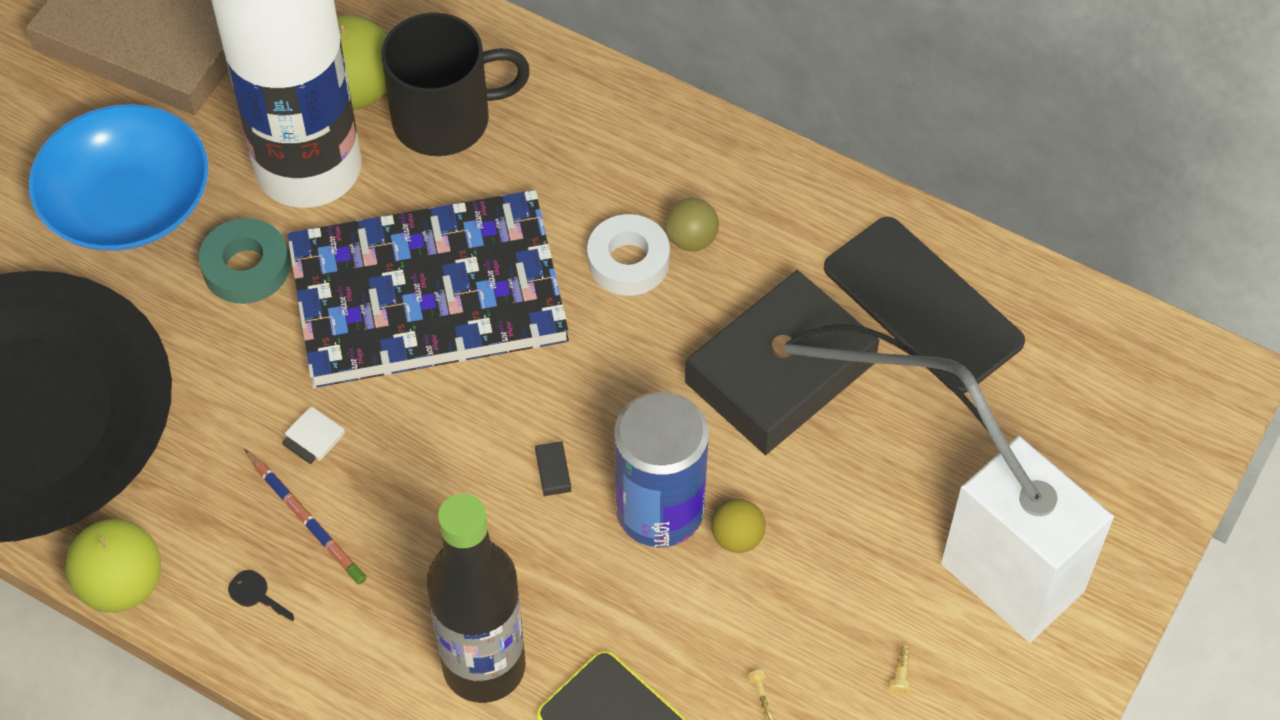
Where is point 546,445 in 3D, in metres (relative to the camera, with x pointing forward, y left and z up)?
(1.681, 0.070, -0.064)

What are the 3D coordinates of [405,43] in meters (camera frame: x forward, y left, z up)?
(1.819, 0.191, 0.257)

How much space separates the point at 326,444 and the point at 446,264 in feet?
0.586

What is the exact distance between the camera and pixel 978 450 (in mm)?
1692

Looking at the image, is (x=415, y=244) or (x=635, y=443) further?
(x=415, y=244)

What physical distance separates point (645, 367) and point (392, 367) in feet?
0.640

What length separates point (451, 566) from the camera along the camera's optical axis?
1.438 metres

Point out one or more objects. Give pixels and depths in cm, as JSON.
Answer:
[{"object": "can", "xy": [660, 469], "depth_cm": 154.7}, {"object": "block", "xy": [553, 468], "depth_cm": 167.1}]

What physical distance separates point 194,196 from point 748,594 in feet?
1.817

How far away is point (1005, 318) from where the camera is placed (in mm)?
1745

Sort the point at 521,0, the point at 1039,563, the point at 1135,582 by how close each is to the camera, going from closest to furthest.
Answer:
the point at 1039,563 < the point at 1135,582 < the point at 521,0

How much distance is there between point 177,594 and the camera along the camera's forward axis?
162.9 cm

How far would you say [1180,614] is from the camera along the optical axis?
2372 millimetres

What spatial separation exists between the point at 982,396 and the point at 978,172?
761mm

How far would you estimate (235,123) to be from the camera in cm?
185.4

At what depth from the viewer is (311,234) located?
1.775 m

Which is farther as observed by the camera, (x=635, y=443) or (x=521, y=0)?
(x=521, y=0)

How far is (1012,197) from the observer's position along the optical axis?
2.144 meters
